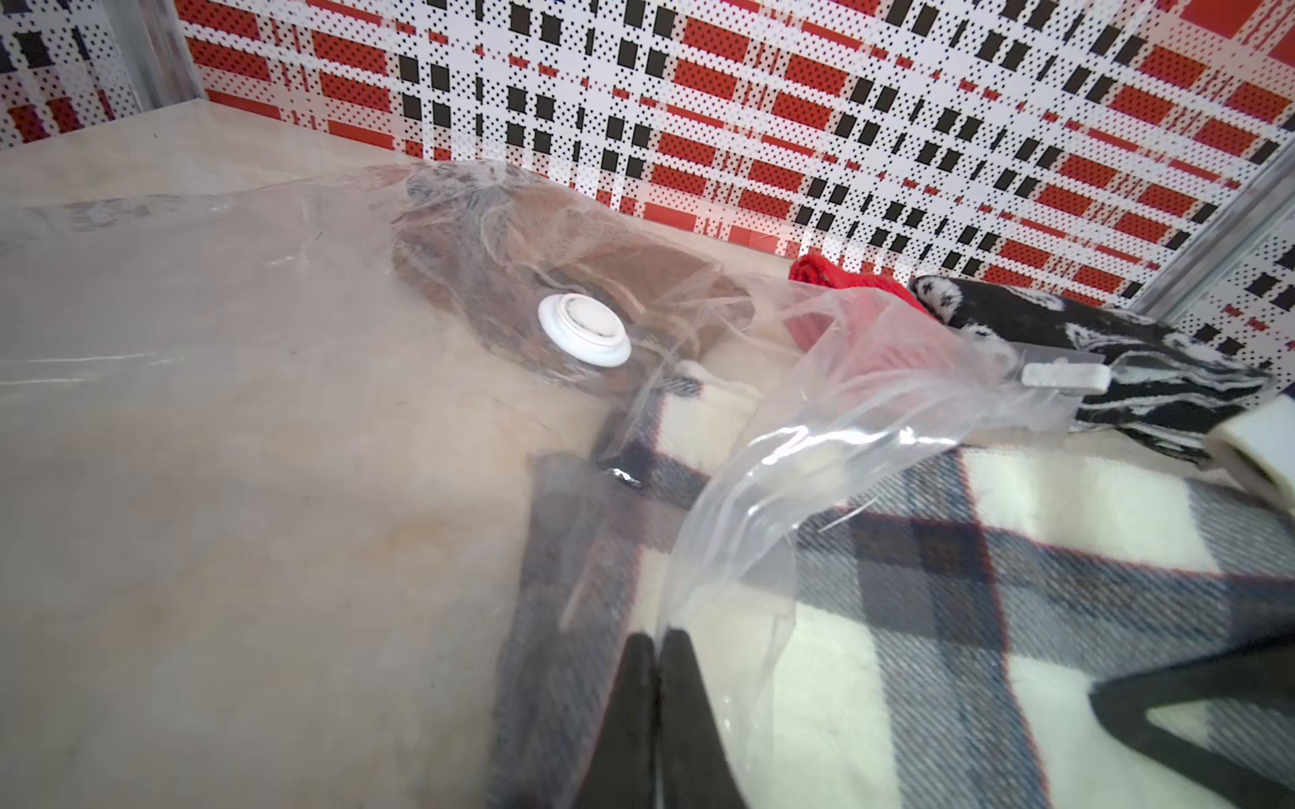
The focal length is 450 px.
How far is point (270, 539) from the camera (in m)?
0.176
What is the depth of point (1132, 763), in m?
0.159
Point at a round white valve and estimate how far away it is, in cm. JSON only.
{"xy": [587, 330], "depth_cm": 27.8}
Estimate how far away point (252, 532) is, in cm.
17.6
